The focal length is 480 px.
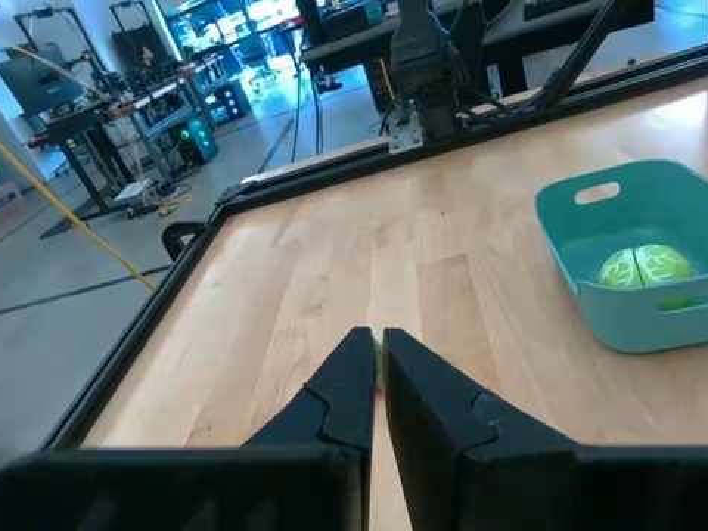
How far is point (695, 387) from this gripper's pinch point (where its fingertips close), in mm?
242

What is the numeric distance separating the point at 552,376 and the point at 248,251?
426 millimetres

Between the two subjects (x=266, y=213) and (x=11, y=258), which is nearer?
(x=266, y=213)

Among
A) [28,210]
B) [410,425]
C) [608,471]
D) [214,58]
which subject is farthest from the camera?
[28,210]

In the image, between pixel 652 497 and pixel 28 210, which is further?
pixel 28 210

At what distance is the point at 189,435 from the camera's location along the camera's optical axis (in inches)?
14.27

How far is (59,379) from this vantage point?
224.6 centimetres

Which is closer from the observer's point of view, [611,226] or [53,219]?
[611,226]

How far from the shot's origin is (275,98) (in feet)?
17.666

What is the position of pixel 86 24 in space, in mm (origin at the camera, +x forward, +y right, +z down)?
(4324, -2488, -2241)

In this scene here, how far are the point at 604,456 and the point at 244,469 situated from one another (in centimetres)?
2.7

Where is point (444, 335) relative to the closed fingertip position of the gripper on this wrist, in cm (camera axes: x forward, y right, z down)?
(25.9, 6.3, 3.4)

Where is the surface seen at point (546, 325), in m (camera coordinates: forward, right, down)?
(0.342, 0.136, 0.042)

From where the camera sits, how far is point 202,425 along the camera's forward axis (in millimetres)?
367

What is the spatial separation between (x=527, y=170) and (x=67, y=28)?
17.261 ft

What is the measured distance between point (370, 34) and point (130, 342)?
879mm

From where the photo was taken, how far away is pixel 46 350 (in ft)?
8.366

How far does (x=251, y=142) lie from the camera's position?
4920 millimetres

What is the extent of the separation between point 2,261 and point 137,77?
85.69 inches

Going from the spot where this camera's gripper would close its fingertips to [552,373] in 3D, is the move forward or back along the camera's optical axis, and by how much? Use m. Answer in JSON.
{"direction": "forward", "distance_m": 0.195}

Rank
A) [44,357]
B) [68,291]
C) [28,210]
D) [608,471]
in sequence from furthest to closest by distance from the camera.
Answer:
1. [28,210]
2. [68,291]
3. [44,357]
4. [608,471]

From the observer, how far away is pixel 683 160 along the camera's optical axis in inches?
18.36

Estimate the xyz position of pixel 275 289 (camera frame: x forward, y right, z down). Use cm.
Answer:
(51.7, -8.6, 2.6)

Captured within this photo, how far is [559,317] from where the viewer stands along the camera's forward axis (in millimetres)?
344

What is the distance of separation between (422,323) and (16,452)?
7.132 ft

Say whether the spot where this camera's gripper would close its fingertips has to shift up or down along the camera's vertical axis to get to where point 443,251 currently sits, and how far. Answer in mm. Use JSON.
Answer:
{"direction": "up", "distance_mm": 34}

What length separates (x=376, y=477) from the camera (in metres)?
0.277
